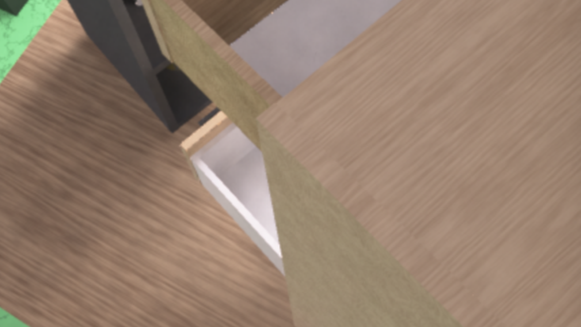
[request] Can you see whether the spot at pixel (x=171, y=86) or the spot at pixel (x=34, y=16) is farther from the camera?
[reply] The spot at pixel (x=34, y=16).
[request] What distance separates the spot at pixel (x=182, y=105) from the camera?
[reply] 108.0 cm.
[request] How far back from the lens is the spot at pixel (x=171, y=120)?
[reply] 104.2 cm.
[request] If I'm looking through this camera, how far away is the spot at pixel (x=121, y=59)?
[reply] 97.7 cm.
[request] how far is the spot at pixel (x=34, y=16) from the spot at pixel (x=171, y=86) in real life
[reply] 109.9 cm.
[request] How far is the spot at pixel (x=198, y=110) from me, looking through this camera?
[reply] 108.4 cm.
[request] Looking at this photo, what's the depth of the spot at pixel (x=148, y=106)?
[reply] 109.6 cm.
